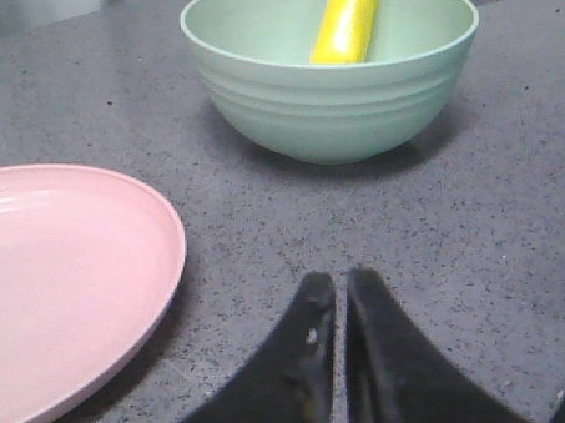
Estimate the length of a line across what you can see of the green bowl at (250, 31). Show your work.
Actual size ≈ 15.8 cm
Edges: (198, 68), (460, 68)
Size in pixels = 460 - 198 = 262 px
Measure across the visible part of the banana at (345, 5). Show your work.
Actual size ≈ 3.6 cm
Edges: (328, 0), (375, 15)
Size in pixels = √((375 - 328)² + (15 - 0)²) = 49 px
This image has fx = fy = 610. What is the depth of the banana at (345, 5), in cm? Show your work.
Depth = focal length · actual size / size in pixels = 610 · 3.6 / 49 = 44.8 cm
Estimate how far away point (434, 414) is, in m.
0.066
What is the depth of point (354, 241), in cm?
35.0
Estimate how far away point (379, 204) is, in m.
0.380
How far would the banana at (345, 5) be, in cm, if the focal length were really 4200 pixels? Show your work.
Depth = focal length · actual size / size in pixels = 4200 · 3.6 / 49 = 308.6 cm
